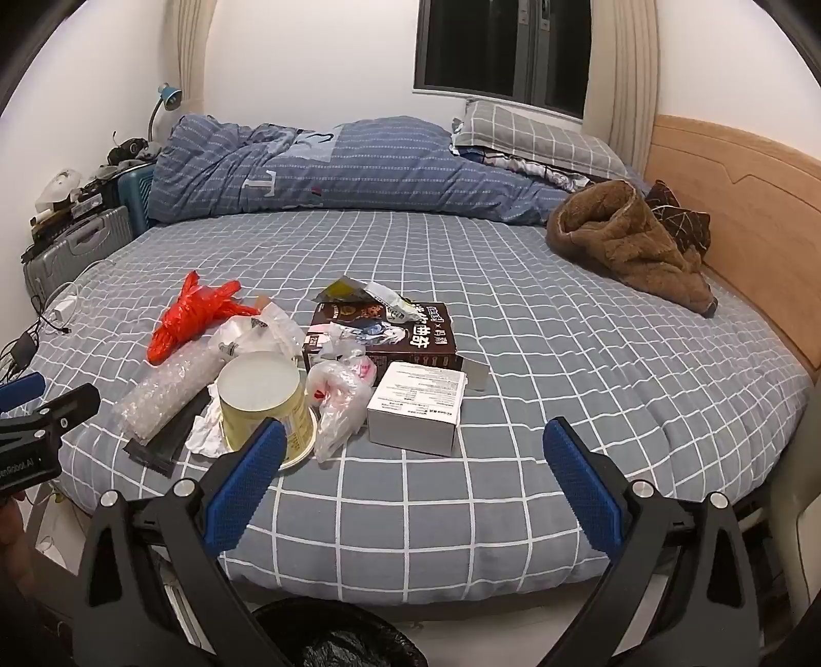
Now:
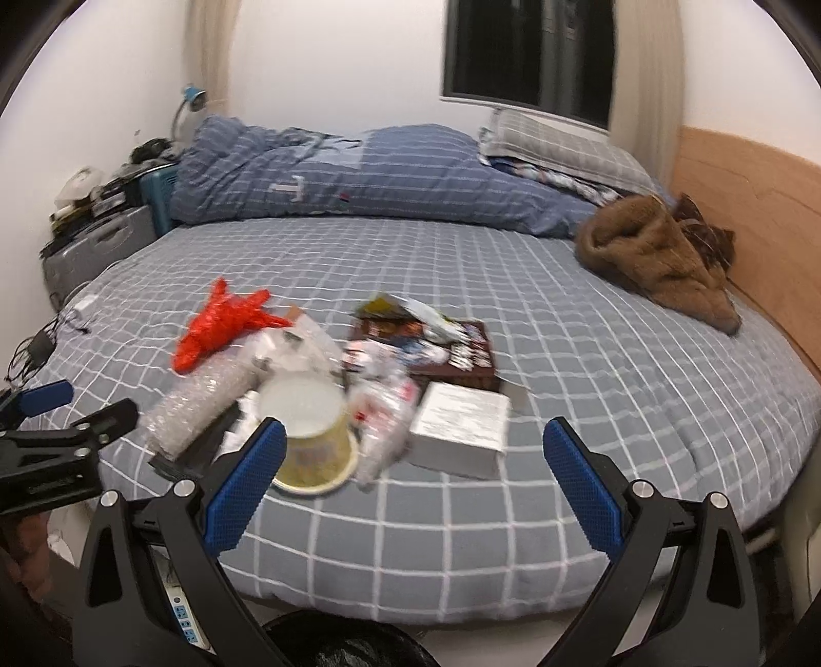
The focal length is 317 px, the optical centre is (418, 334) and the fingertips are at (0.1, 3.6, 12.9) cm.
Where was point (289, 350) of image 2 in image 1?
[255, 335]
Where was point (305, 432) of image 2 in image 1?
[259, 407]
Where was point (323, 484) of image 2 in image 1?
[284, 461]
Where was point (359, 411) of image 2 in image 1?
[318, 389]
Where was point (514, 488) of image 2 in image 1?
[474, 464]
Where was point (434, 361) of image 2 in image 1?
[393, 340]
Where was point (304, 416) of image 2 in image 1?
[260, 394]
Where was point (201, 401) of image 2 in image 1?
[172, 388]
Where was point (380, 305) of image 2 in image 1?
[342, 289]
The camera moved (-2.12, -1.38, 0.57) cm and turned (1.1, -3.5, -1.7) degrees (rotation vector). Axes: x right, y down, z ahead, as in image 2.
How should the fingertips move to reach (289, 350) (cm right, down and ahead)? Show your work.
Same point in image 1: (255, 335)
Lens distortion: too large to triangulate
Estimated depth ≈ 30.9 cm
Right of the camera ≈ -13.3 cm
Down from the camera ≈ 1.6 cm
From the fingertips = (right, down, depth) − fingertips = (-13.3, 1.6, 30.9) − (0.1, 3.6, 12.9) = (-13.4, -2.0, 18.0) cm
Between the fingers? no
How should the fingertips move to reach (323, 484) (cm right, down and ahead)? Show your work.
Same point in image 1: (284, 461)
Lens distortion: large, but it has little effect on this depth
Corrected for the turn = (284, 461) rotated by (-1.1, 3.5, 1.7) degrees = (302, 461)
Disparity in y = 461 − 484 = -23 px
Pixels from centre = 461 − 334 = 127 px
Depth = (focal length × move down − pixels from centre × move ahead) / disparity = (317 × (-1.38) − 127 × 0.57) / (-23) = (-437.46 − 72.39) / (-23) = -509.85 / (-23) = 22.2 cm
Right of the camera ≈ -7.5 cm
Down from the camera ≈ 11.9 cm
From the fingertips = (right, down, depth) − fingertips = (-7.5, 11.9, 22.2) − (0.1, 3.6, 12.9) = (-7.6, 8.3, 9.3) cm
Between the fingers? no
